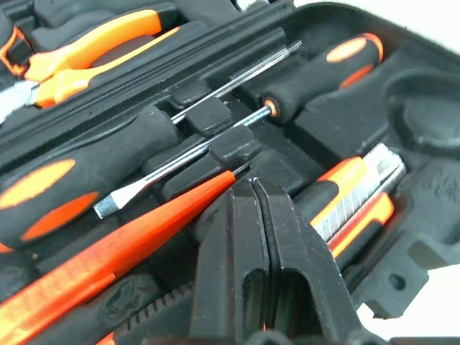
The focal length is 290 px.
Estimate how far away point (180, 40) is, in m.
0.159
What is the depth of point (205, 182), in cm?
11.8
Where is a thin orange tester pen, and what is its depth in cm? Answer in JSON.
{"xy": [108, 259], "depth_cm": 9.8}
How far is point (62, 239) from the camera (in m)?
0.116
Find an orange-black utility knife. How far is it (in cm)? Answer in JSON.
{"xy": [352, 202], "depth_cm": 10.7}
